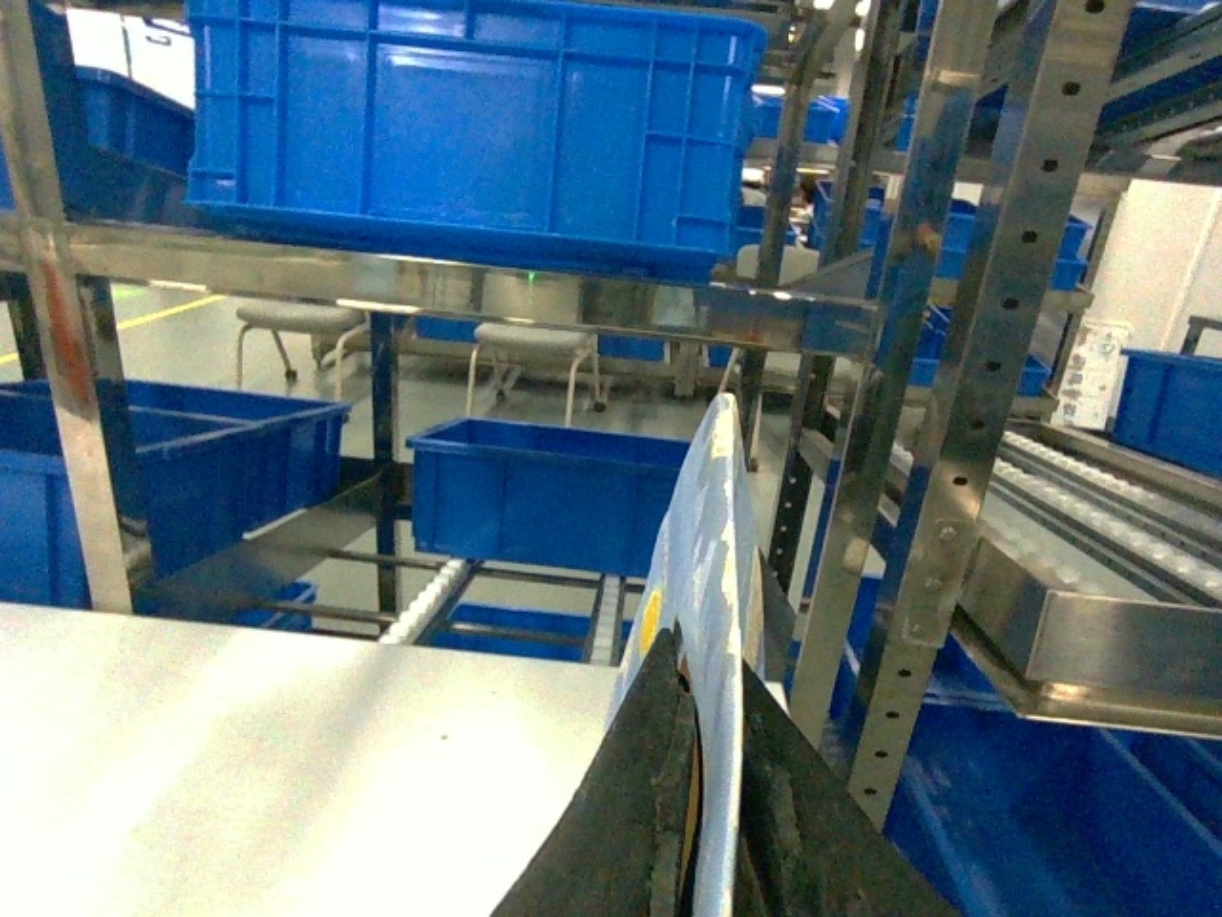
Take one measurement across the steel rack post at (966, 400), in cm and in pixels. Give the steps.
True size ≈ 6.3 cm
Opposite edges: (933, 391), (1006, 412)
Size in pixels = √((1006 − 933)² + (412 − 391)²) = 76 px
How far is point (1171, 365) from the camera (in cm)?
125.9
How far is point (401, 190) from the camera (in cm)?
56.0
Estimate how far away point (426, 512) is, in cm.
112.3
